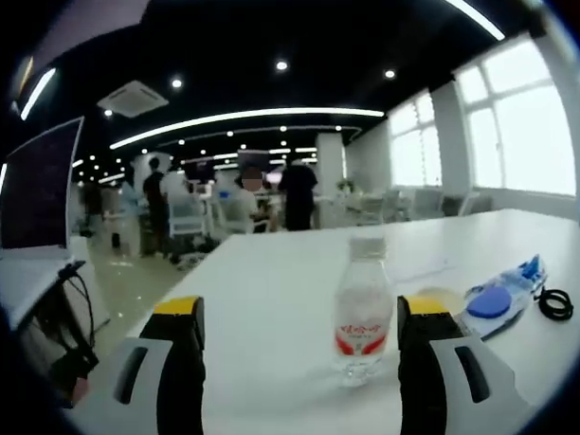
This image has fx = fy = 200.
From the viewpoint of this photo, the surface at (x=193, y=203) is 242.8cm away.
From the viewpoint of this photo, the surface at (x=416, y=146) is 305.3cm away.
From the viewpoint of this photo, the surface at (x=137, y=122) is 300.0cm away.
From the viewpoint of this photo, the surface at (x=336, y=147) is 548.8cm away.
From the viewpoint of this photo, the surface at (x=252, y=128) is 468.4cm away.
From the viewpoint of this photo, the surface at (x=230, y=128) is 461.1cm away.
